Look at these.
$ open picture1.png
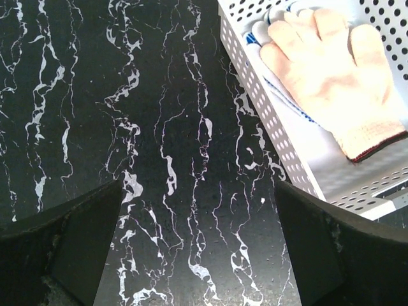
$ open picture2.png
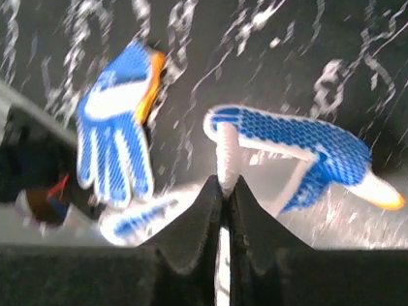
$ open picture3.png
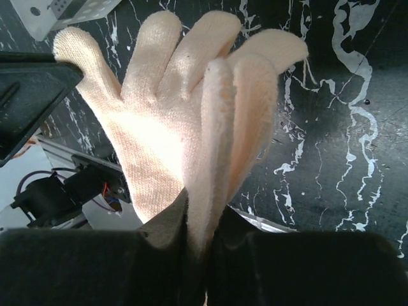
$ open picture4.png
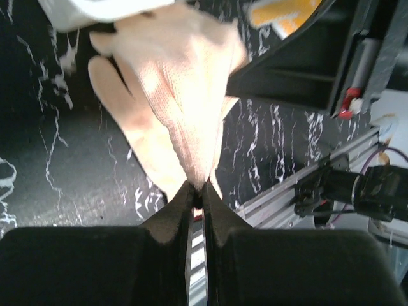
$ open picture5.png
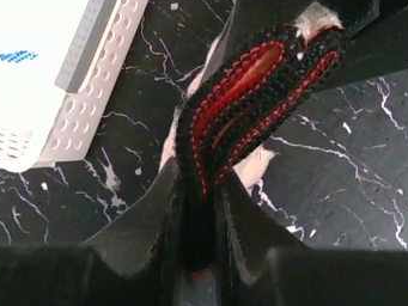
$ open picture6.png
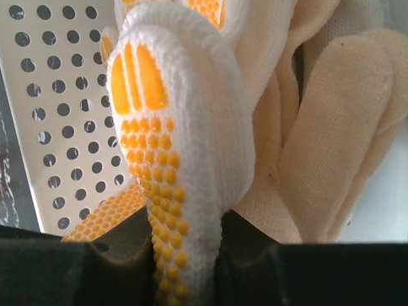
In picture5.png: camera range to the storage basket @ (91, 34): 30 centimeters
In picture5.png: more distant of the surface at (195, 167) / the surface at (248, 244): the surface at (195, 167)
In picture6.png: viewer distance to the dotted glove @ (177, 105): 6 centimeters
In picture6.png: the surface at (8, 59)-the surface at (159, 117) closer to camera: the surface at (159, 117)
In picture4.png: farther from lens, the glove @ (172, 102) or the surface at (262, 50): the surface at (262, 50)
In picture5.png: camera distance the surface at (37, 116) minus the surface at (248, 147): 28 centimeters
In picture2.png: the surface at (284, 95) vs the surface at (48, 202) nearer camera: the surface at (284, 95)
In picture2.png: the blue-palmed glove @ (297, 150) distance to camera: 21 centimeters
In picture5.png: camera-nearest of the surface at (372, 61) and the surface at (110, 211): the surface at (372, 61)
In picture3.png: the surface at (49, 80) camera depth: 16 centimeters
